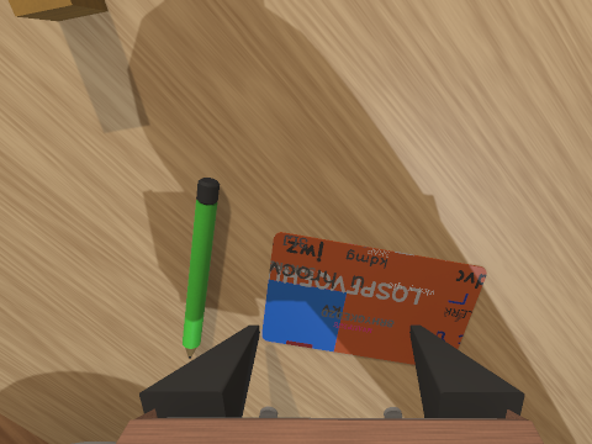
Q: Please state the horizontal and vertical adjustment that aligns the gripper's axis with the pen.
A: 2.0 inches left / 1.2 inches up
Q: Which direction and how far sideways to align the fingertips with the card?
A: 0.5 inches right
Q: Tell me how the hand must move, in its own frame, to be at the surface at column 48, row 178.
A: 4.2 inches left / 2.4 inches up / 0.3 inches forward
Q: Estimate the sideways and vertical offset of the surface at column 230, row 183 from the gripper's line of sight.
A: 1.5 inches left / 2.4 inches up
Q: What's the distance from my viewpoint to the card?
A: approx. 6.3 inches
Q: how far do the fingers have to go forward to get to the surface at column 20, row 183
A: approx. 0.3 inches
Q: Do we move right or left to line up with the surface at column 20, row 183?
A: left
